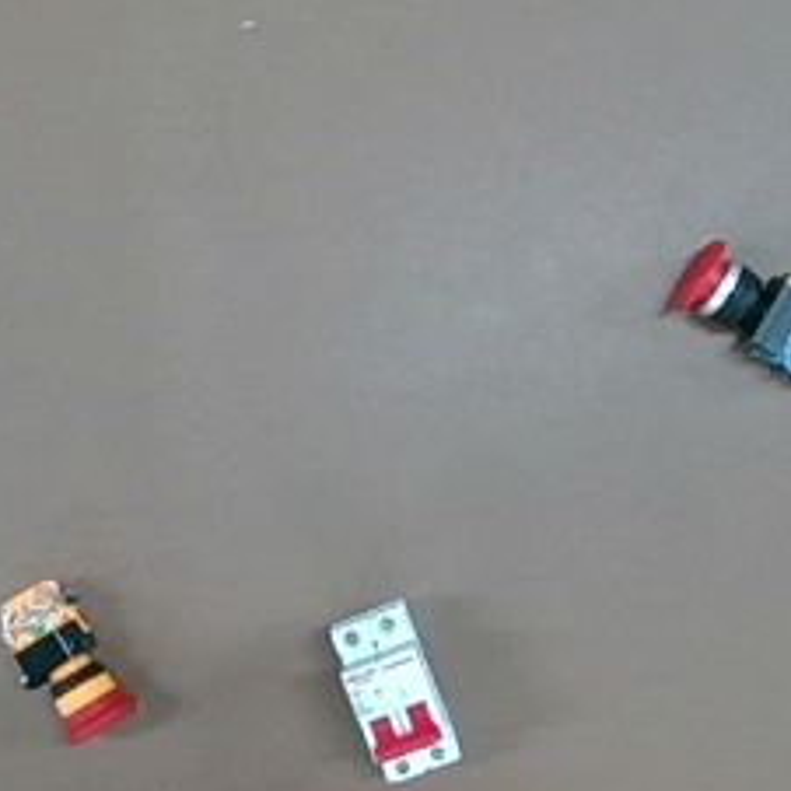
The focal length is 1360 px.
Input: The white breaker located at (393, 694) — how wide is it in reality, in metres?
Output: 0.037
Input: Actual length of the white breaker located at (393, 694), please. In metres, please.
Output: 0.076
